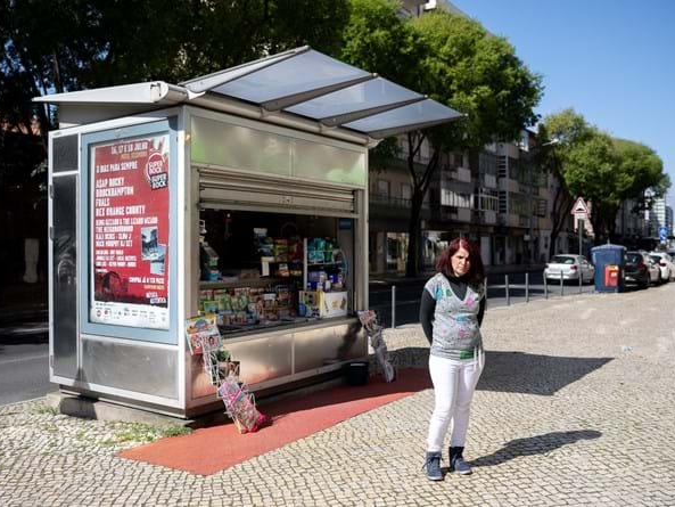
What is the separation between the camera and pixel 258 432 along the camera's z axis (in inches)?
238

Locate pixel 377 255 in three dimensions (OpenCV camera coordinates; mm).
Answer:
(2442, 140, 40465)

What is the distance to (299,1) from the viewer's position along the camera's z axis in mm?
19533

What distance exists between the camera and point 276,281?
336 inches

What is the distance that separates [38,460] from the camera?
5407 mm

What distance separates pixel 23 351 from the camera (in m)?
12.1

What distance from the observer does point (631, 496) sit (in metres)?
4.43

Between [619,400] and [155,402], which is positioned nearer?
[155,402]

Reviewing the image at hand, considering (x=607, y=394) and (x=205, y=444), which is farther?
(x=607, y=394)

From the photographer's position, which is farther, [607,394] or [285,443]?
[607,394]

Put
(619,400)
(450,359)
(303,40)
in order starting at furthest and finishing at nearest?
(303,40), (619,400), (450,359)

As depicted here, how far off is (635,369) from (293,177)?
554 cm

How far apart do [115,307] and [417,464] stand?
334 centimetres

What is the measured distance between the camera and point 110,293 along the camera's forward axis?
659 centimetres

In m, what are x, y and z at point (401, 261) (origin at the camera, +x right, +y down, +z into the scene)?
(4.20, 0.53, 43.49)

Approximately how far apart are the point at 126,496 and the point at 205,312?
2.35 metres

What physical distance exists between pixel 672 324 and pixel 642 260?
14.6 metres

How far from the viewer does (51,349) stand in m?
7.06

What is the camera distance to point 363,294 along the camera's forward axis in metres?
8.85

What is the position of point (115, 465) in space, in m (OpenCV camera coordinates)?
(-1.75, 1.67, 5.22)

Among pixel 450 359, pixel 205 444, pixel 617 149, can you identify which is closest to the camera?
pixel 450 359

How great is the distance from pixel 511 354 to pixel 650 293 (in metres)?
16.8

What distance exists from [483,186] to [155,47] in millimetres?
43494
